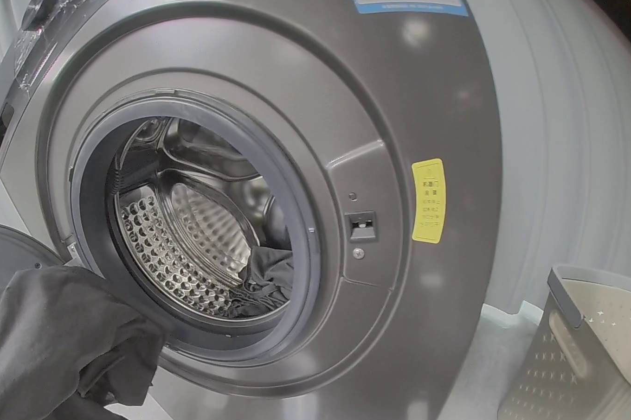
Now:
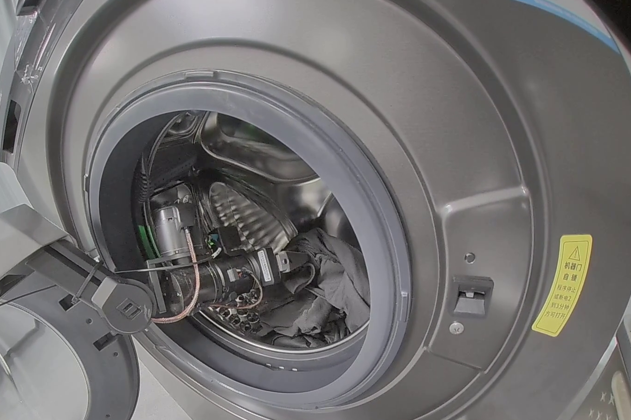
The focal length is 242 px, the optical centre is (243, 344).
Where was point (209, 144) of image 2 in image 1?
[170, 149]
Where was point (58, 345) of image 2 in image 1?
hidden
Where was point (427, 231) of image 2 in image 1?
[320, 183]
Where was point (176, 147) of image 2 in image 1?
[141, 152]
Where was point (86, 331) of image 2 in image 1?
hidden
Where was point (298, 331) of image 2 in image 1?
[253, 301]
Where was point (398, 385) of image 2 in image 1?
[329, 316]
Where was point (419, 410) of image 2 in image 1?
[352, 339]
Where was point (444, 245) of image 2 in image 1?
[333, 190]
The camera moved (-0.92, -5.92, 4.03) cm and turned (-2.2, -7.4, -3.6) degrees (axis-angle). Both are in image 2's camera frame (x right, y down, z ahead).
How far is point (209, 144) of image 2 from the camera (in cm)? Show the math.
Match in image 1: (170, 149)
Lens distortion: too large to triangulate
Depth ≈ 38.1 cm
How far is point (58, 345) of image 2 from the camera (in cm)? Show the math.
Match in image 1: hidden, so can't triangulate
Depth ≈ 30.0 cm
